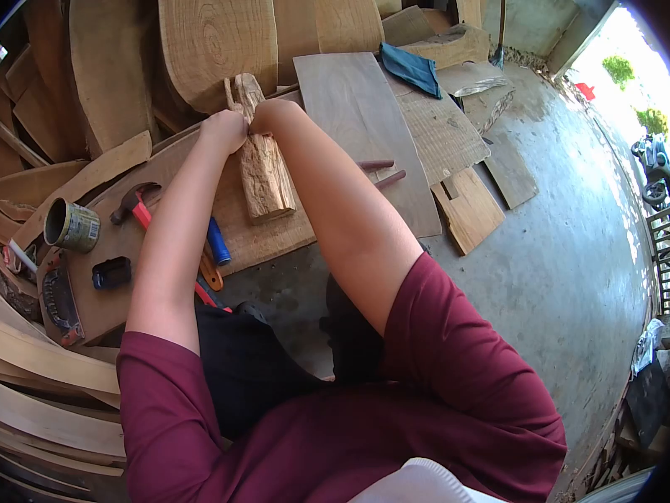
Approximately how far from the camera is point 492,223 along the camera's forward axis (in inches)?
31.51

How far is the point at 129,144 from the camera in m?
0.41

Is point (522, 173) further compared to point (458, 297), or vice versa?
point (522, 173)

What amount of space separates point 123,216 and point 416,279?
0.54m

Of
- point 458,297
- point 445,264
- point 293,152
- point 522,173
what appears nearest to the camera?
point 458,297

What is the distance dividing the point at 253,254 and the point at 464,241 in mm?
670

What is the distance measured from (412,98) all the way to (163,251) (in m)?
0.59

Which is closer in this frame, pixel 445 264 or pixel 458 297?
pixel 458 297

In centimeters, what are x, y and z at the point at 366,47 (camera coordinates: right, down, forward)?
(10.7, -61.0, 58.9)

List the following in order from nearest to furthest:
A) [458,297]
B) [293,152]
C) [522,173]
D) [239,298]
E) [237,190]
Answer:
[458,297] < [293,152] < [237,190] < [239,298] < [522,173]

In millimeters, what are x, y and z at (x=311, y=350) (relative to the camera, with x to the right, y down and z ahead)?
(-67, 288, 712)

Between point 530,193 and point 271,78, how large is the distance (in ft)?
3.57

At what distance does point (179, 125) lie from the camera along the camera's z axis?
0.50 metres

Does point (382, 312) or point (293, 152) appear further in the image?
point (293, 152)

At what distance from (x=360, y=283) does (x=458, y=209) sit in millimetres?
726

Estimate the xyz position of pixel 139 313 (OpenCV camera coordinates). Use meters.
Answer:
(-0.182, 0.057, 0.184)

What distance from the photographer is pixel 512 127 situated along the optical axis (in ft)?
3.15

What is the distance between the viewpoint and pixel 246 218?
1.405 ft

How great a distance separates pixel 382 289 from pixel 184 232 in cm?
20.6

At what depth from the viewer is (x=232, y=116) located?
0.36m

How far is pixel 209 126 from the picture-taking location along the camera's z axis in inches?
12.67

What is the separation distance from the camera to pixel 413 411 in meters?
0.20

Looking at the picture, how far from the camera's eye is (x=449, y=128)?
51.3 centimetres
